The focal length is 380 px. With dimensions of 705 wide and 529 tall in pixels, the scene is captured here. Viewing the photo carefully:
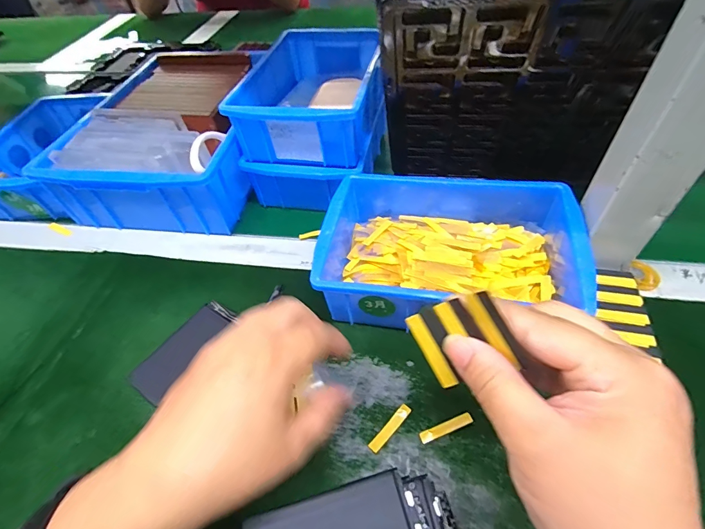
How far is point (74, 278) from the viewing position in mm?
382

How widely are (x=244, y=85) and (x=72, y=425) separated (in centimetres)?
33.9

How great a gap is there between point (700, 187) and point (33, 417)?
175.5 centimetres

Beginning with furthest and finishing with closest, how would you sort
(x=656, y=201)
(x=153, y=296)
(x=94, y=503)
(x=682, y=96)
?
1. (x=153, y=296)
2. (x=656, y=201)
3. (x=682, y=96)
4. (x=94, y=503)

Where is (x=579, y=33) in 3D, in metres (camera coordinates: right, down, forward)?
(0.145, -0.147, 0.239)

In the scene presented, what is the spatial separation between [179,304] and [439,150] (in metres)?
0.295

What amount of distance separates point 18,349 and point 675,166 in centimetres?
52.4

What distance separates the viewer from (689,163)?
22.6 cm

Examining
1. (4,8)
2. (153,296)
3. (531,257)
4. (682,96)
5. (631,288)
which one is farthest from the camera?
(4,8)

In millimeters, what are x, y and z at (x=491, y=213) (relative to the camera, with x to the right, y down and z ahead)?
(129, -47, 351)

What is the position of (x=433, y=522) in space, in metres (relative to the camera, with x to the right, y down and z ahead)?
(0.041, 0.132, 0.191)

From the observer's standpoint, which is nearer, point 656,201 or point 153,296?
point 656,201

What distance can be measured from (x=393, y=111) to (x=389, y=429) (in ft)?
0.862

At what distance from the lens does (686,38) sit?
19.4cm

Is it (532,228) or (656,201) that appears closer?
(656,201)

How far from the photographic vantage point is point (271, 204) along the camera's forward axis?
1.421 feet

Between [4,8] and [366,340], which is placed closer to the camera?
[366,340]

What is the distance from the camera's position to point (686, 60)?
0.635 feet

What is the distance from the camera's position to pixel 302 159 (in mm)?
377

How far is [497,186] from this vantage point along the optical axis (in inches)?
13.03

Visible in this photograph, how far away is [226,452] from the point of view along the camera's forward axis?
0.553 ft

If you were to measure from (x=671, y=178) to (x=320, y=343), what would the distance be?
0.788 feet

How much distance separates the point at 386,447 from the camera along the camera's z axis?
25.9 centimetres
